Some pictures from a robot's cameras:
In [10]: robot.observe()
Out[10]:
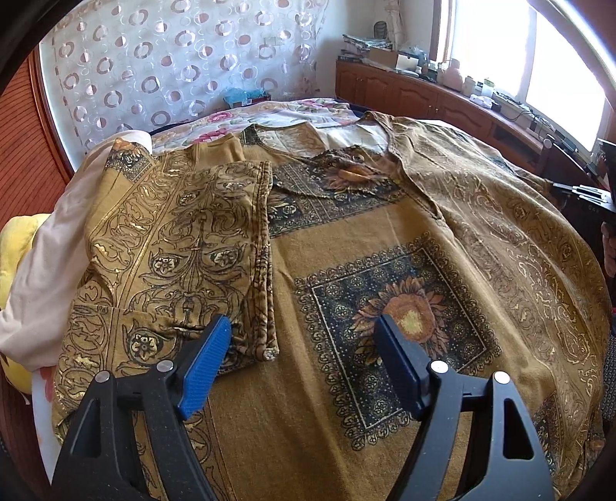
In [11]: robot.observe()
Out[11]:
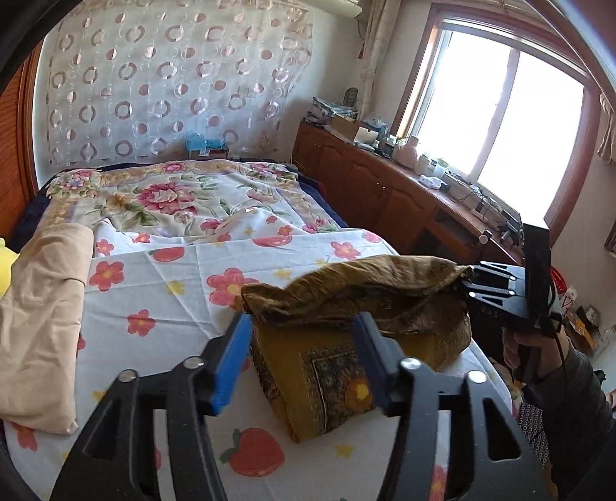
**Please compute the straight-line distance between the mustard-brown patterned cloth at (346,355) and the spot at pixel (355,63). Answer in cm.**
Straight line: 248.7 cm.

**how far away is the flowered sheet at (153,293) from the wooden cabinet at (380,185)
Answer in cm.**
The distance is about 144.4 cm.

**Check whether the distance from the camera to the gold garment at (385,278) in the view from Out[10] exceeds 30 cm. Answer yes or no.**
No

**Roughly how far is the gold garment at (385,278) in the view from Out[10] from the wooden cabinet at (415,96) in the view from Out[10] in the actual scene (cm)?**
Roughly 159.4 cm in a straight line.

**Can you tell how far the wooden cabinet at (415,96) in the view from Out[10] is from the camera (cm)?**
112.8 cm from the camera.

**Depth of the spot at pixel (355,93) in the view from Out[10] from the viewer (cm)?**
Roughly 159.6 cm from the viewpoint.

